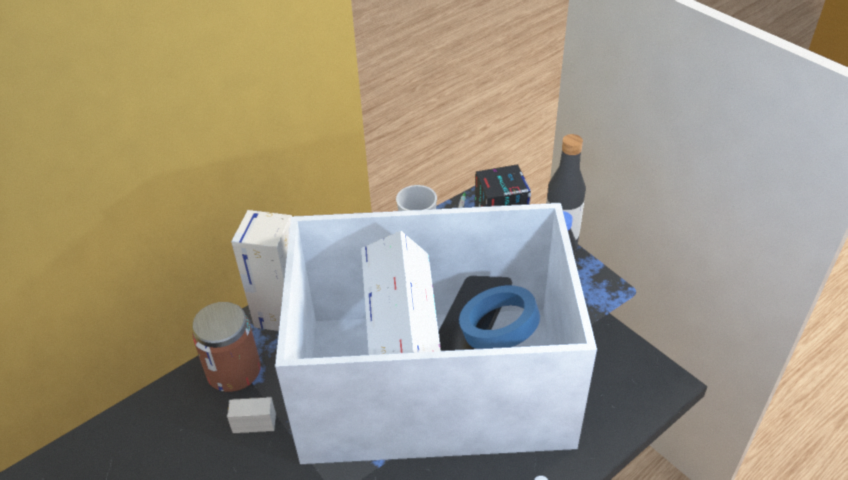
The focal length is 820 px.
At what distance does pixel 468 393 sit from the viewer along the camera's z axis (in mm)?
1021

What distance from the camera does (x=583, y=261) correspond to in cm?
137.8

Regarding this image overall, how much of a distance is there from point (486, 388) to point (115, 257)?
30.40 inches

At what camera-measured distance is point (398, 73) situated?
118.05 inches

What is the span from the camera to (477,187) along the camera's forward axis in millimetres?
1364

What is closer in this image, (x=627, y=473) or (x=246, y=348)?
(x=246, y=348)

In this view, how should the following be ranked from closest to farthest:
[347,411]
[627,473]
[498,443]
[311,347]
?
[347,411] → [498,443] → [311,347] → [627,473]

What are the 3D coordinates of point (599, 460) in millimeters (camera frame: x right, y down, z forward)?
(238, 299, 1111)

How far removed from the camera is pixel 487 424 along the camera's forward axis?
42.19 inches

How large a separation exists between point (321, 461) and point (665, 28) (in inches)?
32.76

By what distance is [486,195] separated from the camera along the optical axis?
131.4cm

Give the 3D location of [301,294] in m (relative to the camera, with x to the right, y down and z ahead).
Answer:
(-0.172, 0.077, 1.150)

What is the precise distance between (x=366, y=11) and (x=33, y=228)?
2251 millimetres

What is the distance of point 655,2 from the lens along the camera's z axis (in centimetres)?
126.9

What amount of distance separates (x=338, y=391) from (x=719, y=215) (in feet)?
2.43

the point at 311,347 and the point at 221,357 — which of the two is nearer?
the point at 221,357

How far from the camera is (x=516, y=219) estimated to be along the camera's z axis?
116.2 cm

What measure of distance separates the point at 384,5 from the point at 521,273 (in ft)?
7.78

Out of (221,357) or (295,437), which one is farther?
(221,357)

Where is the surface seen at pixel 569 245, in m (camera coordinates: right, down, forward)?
(0.195, 0.007, 1.095)

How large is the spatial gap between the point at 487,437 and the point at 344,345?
0.28 m

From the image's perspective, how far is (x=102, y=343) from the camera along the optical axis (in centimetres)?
153.3

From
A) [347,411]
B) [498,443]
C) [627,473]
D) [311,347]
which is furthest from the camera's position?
[627,473]
